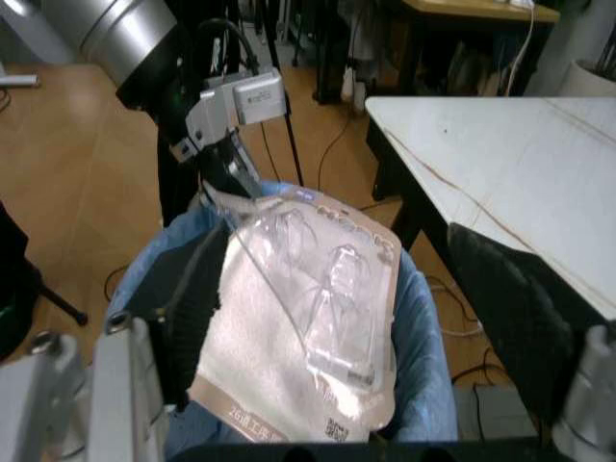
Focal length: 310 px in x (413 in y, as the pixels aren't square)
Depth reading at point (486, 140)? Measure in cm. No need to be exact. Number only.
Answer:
46
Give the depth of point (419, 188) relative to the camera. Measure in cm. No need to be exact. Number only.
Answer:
38
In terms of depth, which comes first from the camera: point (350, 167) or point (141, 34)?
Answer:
point (141, 34)
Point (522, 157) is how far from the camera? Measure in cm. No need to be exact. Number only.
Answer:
44
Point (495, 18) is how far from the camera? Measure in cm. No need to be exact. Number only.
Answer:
132
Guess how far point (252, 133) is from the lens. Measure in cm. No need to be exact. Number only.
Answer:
188
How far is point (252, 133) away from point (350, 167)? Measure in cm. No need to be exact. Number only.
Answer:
61
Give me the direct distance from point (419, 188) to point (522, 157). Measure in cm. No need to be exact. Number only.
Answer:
19
